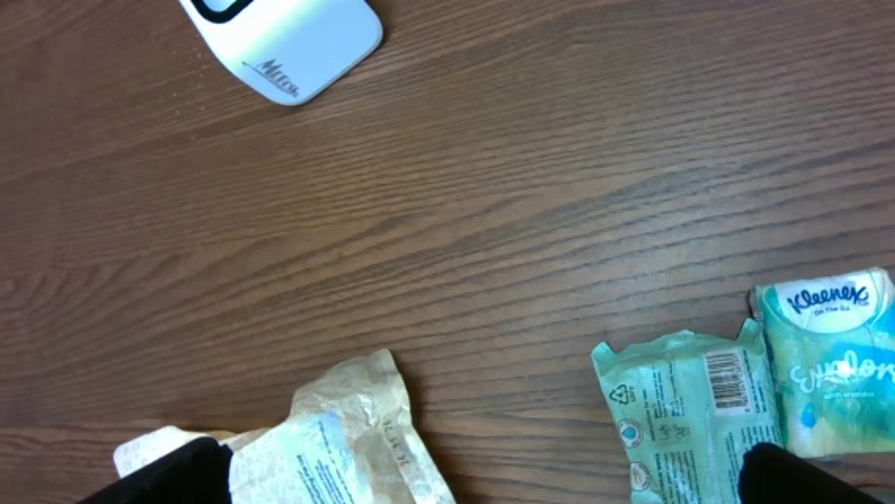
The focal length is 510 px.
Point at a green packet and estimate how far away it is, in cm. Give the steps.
Position in the image: (685, 383)
Edge pixels: (629, 462), (780, 438)
Span in the image = sqrt((780 - 629)**2 + (462 - 438)**2) = 153 px
Physical span ~ 6.5 cm
Depth = focal length * physical span / span in the image = 510 * 6.5 / 153 = 21.7 cm
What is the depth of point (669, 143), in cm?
26.3
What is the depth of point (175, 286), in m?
0.367
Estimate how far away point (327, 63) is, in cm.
31.7
